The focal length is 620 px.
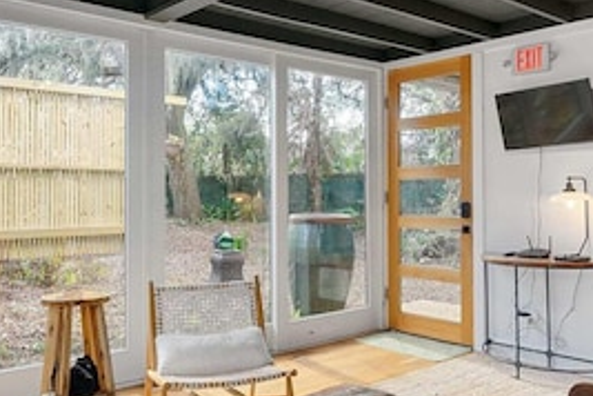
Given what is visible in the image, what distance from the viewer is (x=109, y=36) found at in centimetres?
394

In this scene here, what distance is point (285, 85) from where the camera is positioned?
192 inches

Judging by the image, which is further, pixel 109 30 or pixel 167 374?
pixel 109 30

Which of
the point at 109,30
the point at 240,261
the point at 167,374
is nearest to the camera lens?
the point at 167,374

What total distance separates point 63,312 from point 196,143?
1786 mm

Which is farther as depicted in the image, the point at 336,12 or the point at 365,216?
the point at 365,216

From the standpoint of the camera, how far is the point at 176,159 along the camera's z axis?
14.0 feet

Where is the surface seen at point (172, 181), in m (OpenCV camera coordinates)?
(-0.84, -0.12, 4.25)

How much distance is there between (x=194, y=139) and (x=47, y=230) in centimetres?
118

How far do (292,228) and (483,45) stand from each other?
80.9 inches

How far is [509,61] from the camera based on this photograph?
4613mm

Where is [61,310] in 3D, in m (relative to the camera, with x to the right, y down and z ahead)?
(-1.09, 0.52, 2.92)

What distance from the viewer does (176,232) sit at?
4269 mm

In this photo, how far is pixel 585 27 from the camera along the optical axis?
164 inches

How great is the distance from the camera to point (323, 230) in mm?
5166

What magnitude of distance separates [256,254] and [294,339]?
735mm

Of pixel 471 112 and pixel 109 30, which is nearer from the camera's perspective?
pixel 109 30

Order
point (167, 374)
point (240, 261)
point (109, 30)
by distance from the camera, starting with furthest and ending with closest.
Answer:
point (240, 261)
point (109, 30)
point (167, 374)

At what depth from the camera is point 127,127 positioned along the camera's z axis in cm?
404

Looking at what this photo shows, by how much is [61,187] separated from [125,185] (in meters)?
0.40

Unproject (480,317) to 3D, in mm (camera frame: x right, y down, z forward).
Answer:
(1430, 917, 4777)

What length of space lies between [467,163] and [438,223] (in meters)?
0.55

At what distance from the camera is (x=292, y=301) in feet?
16.2
